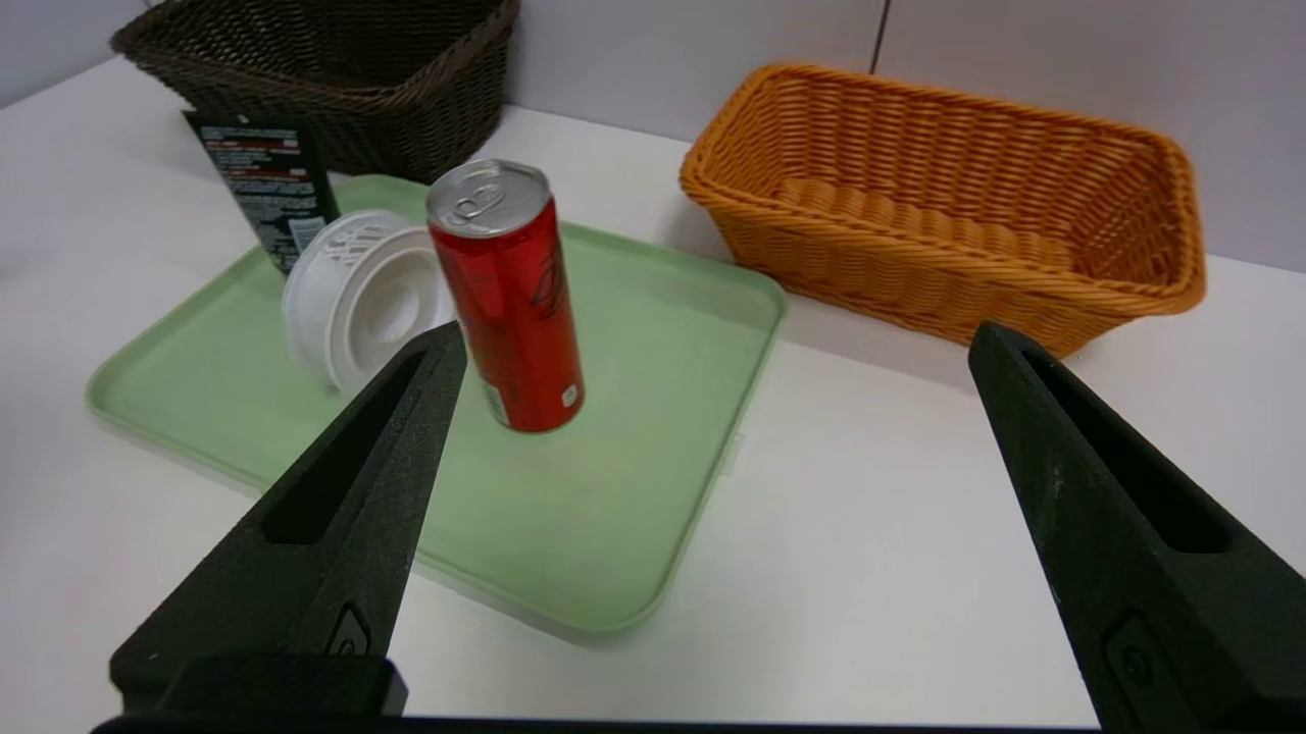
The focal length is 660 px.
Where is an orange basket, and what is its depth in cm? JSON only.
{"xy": [945, 210], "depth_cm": 49.9}
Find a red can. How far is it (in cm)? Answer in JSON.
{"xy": [492, 215], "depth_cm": 27.9}
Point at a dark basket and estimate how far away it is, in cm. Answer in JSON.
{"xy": [373, 69], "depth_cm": 65.7}
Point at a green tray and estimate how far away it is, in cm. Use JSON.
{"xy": [564, 511], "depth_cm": 35.0}
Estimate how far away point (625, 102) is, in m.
0.594
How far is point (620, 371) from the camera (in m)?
0.412
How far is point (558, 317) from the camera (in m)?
0.322
